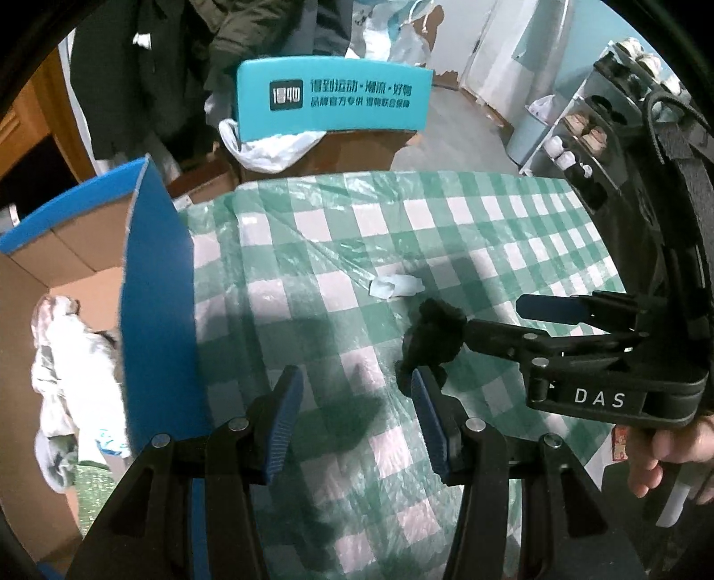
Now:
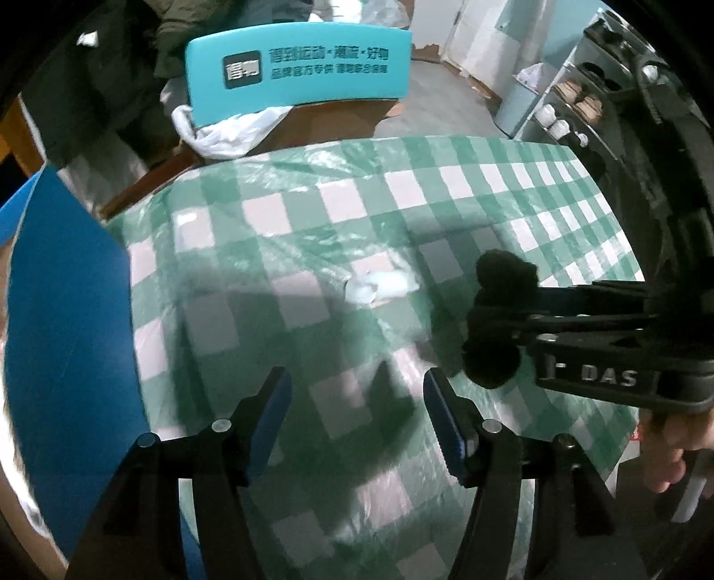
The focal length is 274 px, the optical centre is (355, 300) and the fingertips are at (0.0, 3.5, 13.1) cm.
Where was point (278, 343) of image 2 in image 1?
[318, 321]
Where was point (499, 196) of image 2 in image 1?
[495, 224]
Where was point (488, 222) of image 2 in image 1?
[484, 245]
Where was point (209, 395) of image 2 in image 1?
[263, 355]
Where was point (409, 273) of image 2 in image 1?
[418, 278]
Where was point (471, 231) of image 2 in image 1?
[469, 251]
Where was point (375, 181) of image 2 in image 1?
[396, 206]
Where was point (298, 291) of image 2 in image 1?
[335, 284]
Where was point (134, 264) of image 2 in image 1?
[197, 251]
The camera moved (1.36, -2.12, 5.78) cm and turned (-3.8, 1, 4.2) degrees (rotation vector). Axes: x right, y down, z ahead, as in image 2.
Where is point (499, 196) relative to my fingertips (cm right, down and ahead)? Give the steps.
Same point in image 1: (495, 224)
Lens distortion: too large to triangulate
Estimated depth ≈ 24.3 cm
Right of the camera ≈ 15.0 cm
Down from the camera ≈ -10.9 cm
Offset = (right, down, depth) - fingertips = (15.0, -10.9, 24.3) - (0.0, 3.5, 13.1) = (15.0, -14.4, 11.2) cm
Between the fingers? no
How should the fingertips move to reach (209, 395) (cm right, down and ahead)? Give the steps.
Same point in image 1: (263, 355)
Lens distortion: too large to triangulate
Estimated depth ≈ 12.8 cm
Right of the camera ≈ -8.0 cm
Down from the camera ≈ 5.2 cm
Offset = (right, down, depth) - fingertips = (-8.0, 5.2, 12.8) - (0.0, 3.5, 13.1) = (-8.0, 1.7, -0.3) cm
Between the fingers? no
